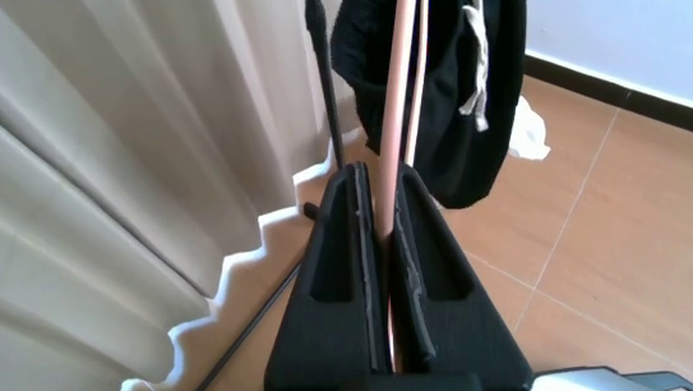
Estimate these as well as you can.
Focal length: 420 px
Question: Judging from the image, how far is point 232,193 from point 207,44, in meters? Digits only.
Answer: 0.43

Question: Need the closer of point 666,58 and point 207,44 to the camera.
Answer: point 207,44

Question: Estimate depth: point 232,193. Report lengths in meters. Digits only.
Answer: 1.14

Question: Along the viewing direction, how far away is point 285,201, in meters? Digits only.
Answer: 1.37

Question: Compute the depth of point 679,4 in camera coordinates. Report lengths in meters. Digits only.
Answer: 1.22

